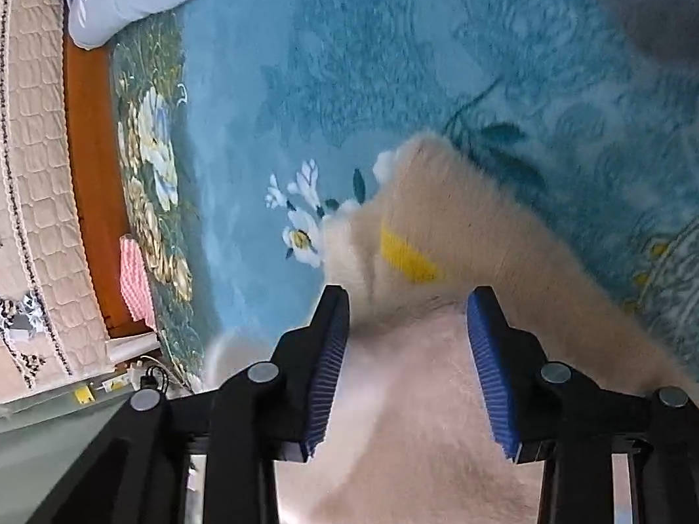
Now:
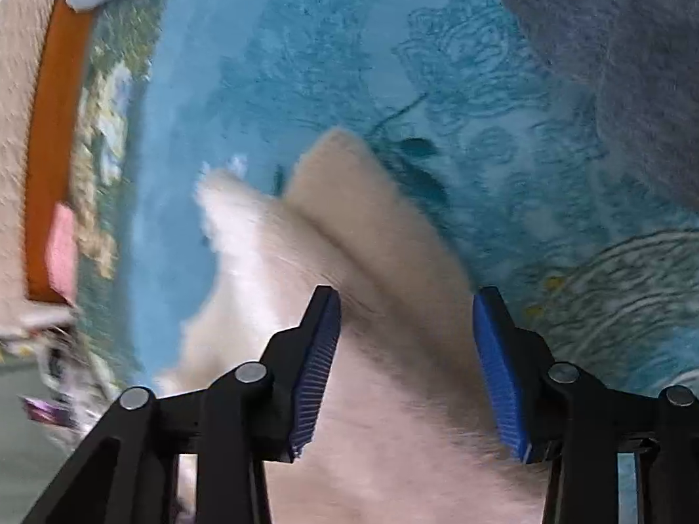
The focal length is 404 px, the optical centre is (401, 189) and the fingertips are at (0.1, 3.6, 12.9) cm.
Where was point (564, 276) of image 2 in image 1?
[668, 241]
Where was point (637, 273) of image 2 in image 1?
out of view
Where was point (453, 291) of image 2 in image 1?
[561, 273]
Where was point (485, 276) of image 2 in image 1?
[591, 252]
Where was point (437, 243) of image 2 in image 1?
[539, 229]
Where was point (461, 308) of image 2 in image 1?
[575, 290]
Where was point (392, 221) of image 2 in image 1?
[496, 217]
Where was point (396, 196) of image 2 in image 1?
[492, 193]
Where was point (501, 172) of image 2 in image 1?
[593, 148]
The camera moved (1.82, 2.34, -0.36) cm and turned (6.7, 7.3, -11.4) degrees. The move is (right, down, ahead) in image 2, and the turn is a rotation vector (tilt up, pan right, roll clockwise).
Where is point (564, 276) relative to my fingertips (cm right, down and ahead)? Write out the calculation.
Same point in image 1: (668, 241)
Lens distortion: too large to triangulate
Depth: about 15.1 cm
Right of the camera: about 6.6 cm
Down from the camera: about 3.5 cm
From the fingertips = (right, down, depth) - fingertips = (6.6, 3.5, 15.1) - (0.1, 3.6, 12.9) = (6.5, -0.1, 2.2) cm
Between the fingers? no
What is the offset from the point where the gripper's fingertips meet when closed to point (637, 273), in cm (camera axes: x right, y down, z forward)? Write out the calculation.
Same point in image 1: out of view, so can't triangulate
Depth: about 13.4 cm
Right of the camera: about 9.1 cm
Down from the camera: about 3.2 cm
From the fingertips = (right, down, depth) - fingertips = (9.1, 3.2, 13.4) - (0.1, 3.6, 12.9) = (9.0, -0.4, 0.5) cm
Between the fingers? no
